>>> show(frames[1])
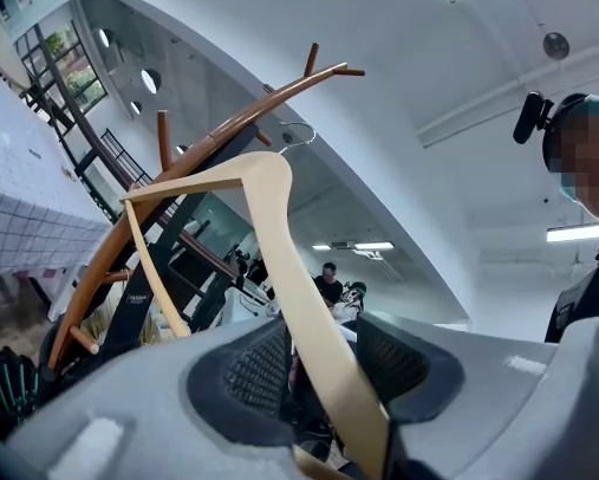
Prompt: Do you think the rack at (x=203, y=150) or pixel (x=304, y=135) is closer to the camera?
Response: rack at (x=203, y=150)

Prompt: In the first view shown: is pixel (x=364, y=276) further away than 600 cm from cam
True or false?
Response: False.

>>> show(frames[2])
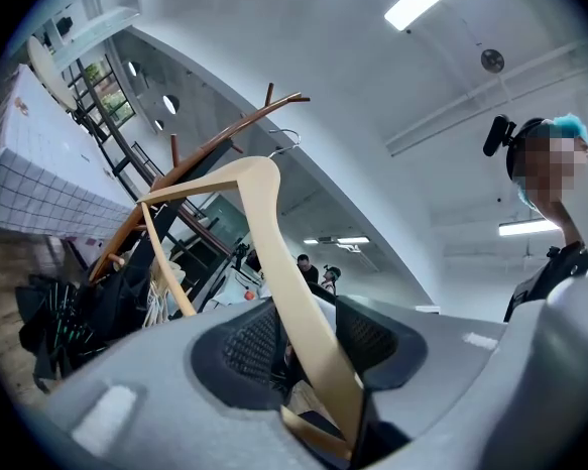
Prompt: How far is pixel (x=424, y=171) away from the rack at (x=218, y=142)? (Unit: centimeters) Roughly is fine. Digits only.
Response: 259

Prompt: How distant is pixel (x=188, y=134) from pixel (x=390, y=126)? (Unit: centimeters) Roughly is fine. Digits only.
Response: 654

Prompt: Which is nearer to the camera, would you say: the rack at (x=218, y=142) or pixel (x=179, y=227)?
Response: rack at (x=218, y=142)

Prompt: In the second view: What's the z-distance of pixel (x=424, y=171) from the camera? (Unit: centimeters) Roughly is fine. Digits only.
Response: 169

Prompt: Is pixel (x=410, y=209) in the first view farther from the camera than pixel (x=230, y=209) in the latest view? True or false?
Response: False.

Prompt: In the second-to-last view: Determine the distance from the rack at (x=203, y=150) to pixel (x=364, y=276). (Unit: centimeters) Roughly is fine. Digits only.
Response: 532

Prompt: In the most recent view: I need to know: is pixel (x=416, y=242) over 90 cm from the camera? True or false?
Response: True.

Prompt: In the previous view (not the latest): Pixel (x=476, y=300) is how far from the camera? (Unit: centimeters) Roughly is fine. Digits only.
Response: 213

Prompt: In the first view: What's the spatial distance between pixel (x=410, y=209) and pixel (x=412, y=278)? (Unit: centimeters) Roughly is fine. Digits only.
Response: 322

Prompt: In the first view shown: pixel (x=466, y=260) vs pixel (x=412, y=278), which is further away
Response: pixel (x=412, y=278)

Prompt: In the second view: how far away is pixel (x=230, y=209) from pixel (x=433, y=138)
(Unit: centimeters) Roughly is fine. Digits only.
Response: 576

